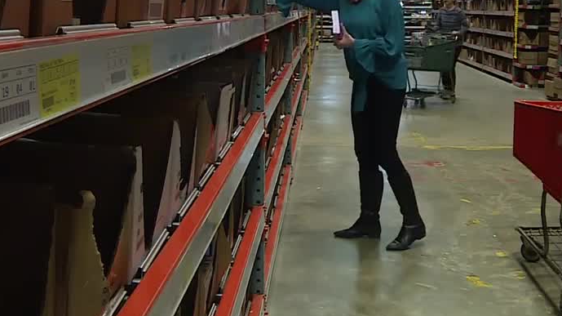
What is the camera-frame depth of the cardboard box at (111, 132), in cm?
132.6
